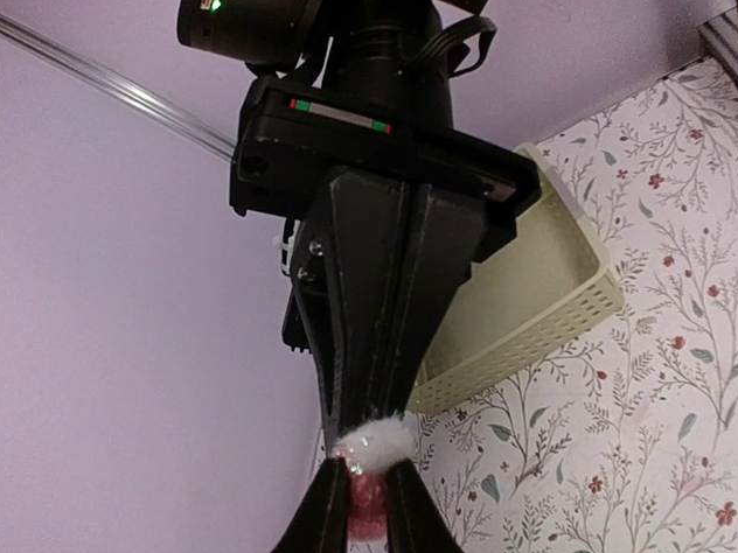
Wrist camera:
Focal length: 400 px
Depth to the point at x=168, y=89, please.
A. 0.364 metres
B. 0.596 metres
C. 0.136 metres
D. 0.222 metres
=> B
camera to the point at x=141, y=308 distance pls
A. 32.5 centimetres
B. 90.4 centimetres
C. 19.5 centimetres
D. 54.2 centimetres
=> D
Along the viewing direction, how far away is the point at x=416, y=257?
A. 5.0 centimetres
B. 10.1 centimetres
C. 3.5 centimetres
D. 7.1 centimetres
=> B
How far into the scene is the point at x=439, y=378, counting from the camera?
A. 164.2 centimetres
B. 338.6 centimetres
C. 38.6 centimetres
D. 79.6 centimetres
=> C
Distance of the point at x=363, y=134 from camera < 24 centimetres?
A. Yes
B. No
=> A
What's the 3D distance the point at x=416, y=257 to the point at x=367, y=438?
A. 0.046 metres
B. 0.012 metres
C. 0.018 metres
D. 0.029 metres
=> A
